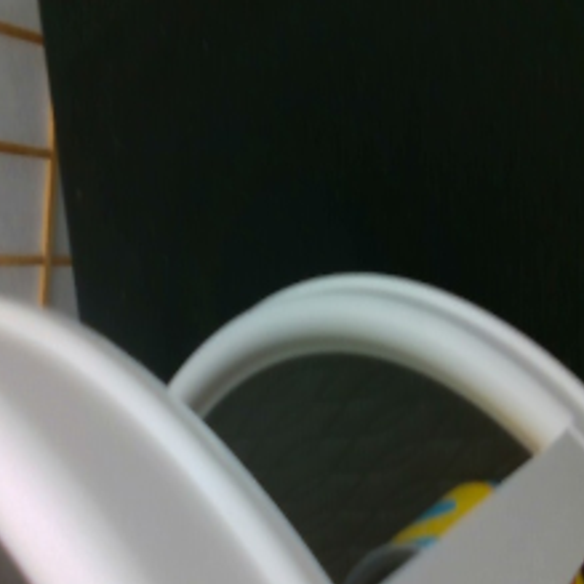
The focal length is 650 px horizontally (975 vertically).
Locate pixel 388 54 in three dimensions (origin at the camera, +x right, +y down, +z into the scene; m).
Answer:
(0.038, -0.063, 0.262)

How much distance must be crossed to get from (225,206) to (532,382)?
6.30 inches

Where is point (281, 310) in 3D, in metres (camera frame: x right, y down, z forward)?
(-0.004, 0.005, 0.261)

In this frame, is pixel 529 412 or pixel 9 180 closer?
pixel 529 412

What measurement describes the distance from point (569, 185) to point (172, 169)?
191mm

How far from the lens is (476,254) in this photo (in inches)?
9.60

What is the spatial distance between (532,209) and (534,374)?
0.046 meters

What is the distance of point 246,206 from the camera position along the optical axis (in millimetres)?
306

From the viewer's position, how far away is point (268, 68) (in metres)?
0.297

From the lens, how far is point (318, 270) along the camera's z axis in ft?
0.931

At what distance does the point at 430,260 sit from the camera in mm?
254

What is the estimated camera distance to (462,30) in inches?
9.63

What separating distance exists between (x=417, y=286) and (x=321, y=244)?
0.182ft

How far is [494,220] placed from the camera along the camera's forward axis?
0.786 ft

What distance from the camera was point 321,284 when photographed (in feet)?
0.879

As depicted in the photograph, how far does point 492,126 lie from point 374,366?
72 millimetres

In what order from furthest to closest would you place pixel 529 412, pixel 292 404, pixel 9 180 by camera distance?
pixel 9 180
pixel 292 404
pixel 529 412

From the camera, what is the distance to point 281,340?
26.0 cm

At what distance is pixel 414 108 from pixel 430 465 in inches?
3.63

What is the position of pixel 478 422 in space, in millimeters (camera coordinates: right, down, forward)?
(62, 29, 219)

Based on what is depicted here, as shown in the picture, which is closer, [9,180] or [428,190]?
[428,190]

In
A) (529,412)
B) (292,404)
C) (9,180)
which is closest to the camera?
(529,412)
